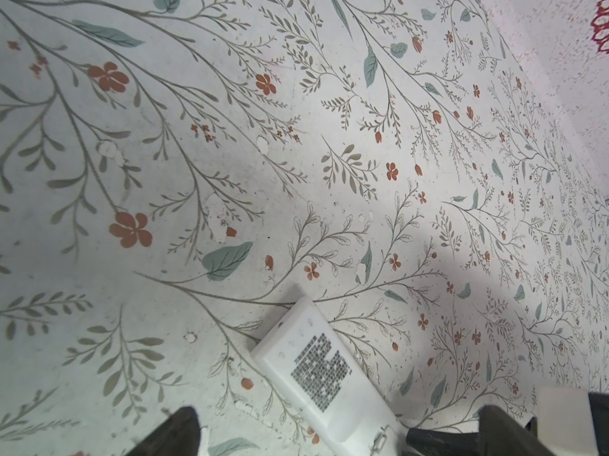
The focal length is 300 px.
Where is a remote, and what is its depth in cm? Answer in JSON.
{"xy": [324, 372], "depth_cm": 19.1}
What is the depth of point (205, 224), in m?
0.176
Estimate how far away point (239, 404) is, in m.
0.177
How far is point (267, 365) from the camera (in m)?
0.173
